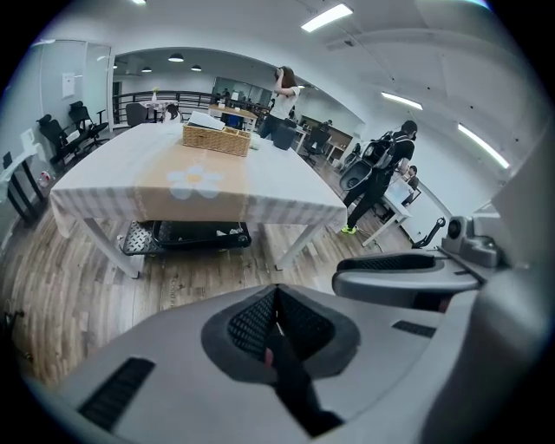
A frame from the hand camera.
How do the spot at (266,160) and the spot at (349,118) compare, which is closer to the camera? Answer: The spot at (266,160).
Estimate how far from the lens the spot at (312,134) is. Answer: 3.06 m.
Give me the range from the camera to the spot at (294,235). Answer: 1.44 m.
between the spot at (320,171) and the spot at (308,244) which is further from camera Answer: The spot at (320,171).
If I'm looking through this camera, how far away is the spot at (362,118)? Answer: 3.76 m.
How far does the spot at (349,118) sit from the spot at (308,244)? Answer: 5.94 m.
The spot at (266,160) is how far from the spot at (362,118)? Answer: 5.86 m.
